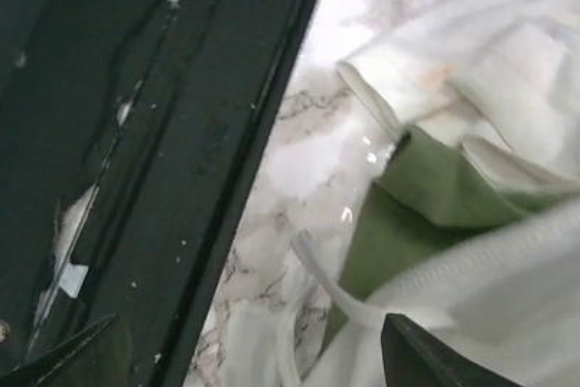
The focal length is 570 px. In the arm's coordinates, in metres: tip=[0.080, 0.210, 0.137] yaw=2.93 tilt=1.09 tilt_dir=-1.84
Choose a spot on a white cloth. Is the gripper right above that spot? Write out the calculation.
White cloth: at (537, 71)
Spot straight below the gripper: (238, 352)
Gap right in the picture: about 0.141 m
Gap up in the picture: about 0.129 m
Picture right, in the arm's axes = (cos(yaw), sin(yaw)) = (cos(2.93), sin(2.93)) = (-0.978, 0.210)
Picture up, in the arm's axes = (-sin(yaw), cos(yaw)) = (-0.210, -0.978)
Move = gap right * picture right + gap up * picture up = 0.141 * (-0.978, 0.210) + 0.129 * (-0.210, -0.978) = (-0.165, -0.097) m
Goal = tip + move = (0.080, 0.210) + (-0.165, -0.097) = (-0.085, 0.113) m
Distance to move = sqrt((-0.165)^2 + (-0.097)^2) = 0.191 m
Lined up (within 0.02 m)? 0.191 >= 0.02, so no
